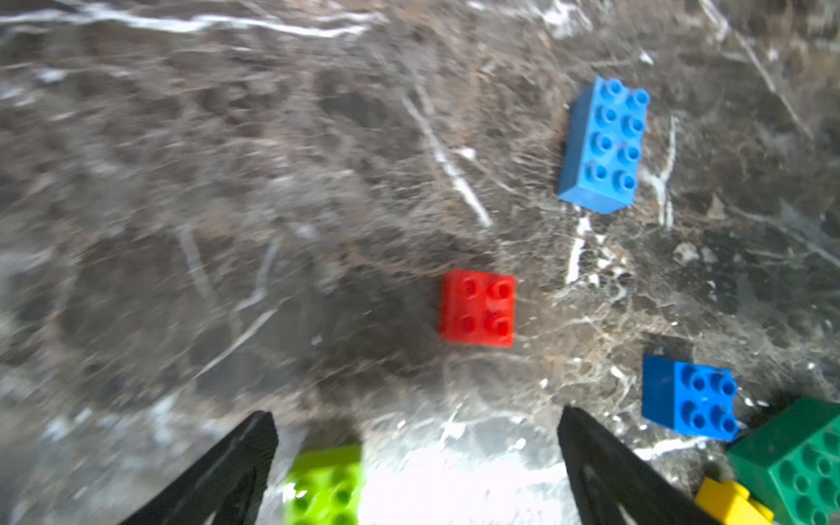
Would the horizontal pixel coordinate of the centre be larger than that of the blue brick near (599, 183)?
No.

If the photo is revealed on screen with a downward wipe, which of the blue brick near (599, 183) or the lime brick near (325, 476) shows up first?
The blue brick.

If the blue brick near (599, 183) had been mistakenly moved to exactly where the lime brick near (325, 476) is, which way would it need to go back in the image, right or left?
Right.

